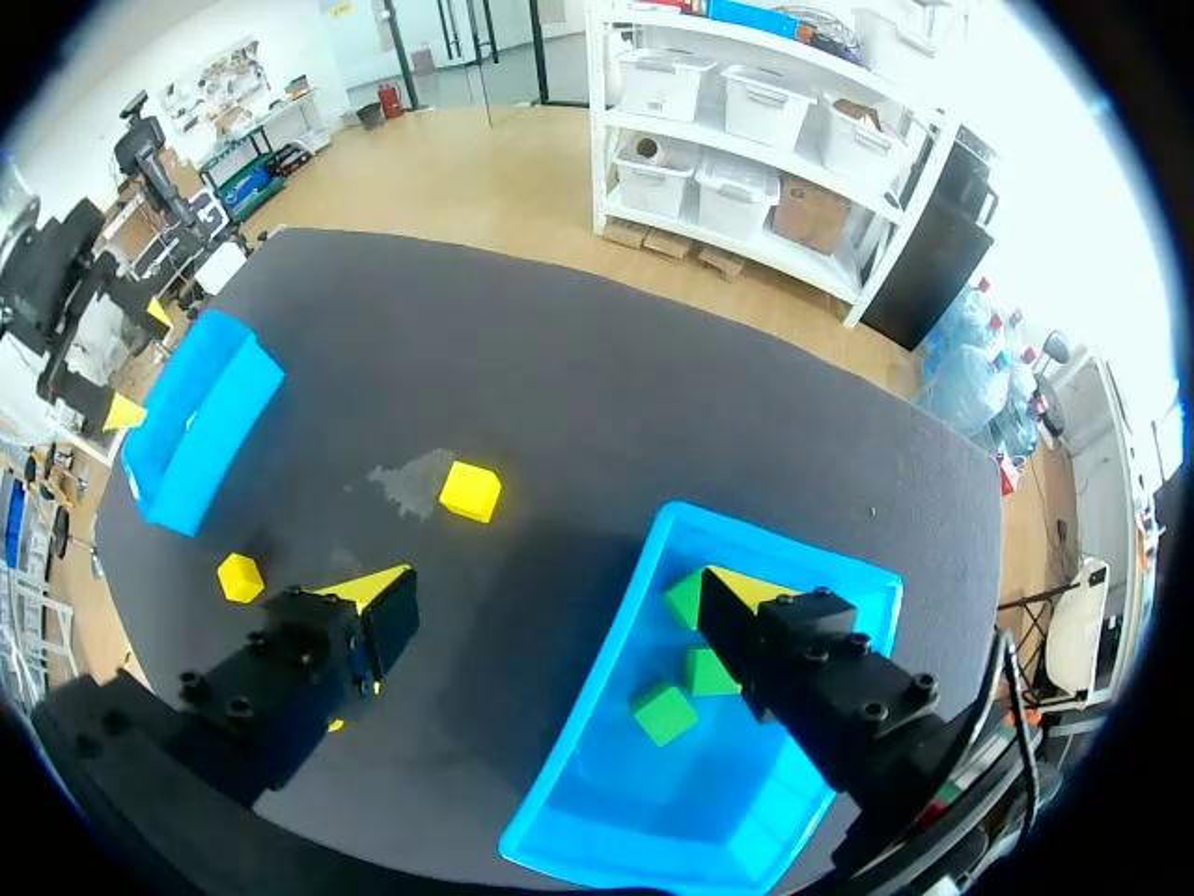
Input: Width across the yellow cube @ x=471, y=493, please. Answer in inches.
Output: 1.4 in
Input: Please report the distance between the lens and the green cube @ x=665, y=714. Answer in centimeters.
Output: 17.9 cm
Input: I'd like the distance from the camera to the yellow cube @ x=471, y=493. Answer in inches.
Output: 9.9 in
